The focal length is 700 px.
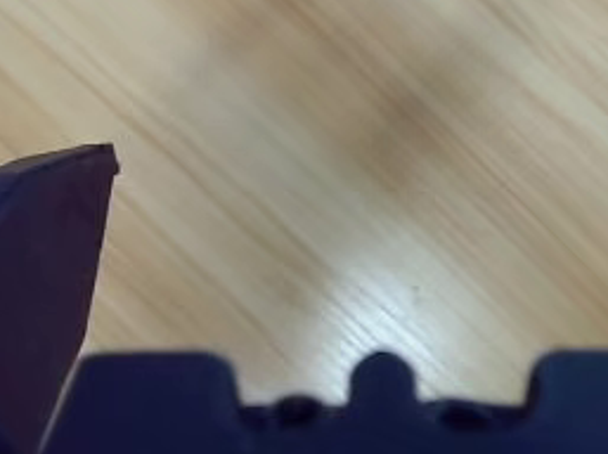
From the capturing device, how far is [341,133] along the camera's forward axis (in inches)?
12.18

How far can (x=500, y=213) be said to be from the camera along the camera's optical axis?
0.309 metres

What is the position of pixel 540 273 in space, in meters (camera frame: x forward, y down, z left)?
(0.309, 0.021, -0.106)

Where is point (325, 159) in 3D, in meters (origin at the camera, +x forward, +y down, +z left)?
(0.309, -0.030, -0.009)

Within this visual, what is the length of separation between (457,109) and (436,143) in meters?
0.018

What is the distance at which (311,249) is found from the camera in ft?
1.014

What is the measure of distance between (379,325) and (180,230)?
9.5cm

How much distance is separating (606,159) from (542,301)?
0.072 meters

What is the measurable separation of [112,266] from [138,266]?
0.035 feet

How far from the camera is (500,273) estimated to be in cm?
30.9

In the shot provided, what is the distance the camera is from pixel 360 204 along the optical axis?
1.014 ft

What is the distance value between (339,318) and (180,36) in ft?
0.463

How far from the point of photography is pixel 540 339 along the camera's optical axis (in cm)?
30.8

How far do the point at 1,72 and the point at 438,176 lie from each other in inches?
7.59

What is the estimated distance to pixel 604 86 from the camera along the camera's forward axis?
309 mm

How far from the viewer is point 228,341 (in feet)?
1.013

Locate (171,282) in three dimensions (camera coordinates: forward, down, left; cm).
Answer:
(30.9, 2.3, 5.6)

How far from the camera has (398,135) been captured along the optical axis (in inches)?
12.18
